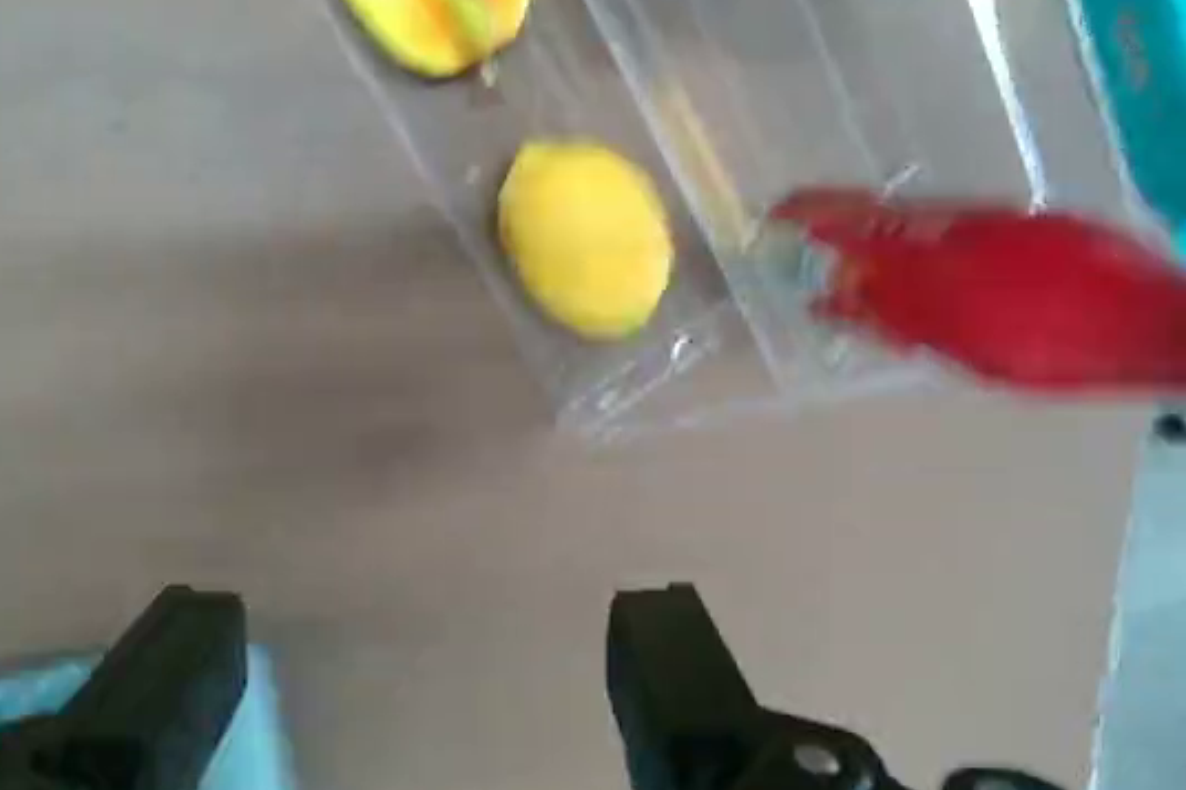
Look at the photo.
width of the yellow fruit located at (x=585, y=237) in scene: 69 mm
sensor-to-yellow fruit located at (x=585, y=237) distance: 331 mm
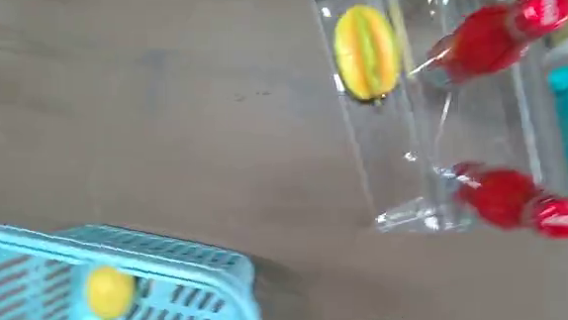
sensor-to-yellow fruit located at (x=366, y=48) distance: 419 mm
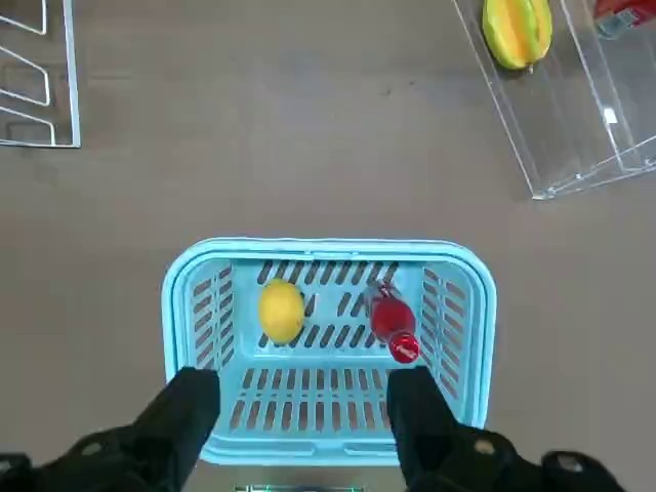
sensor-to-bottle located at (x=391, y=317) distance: 434 mm
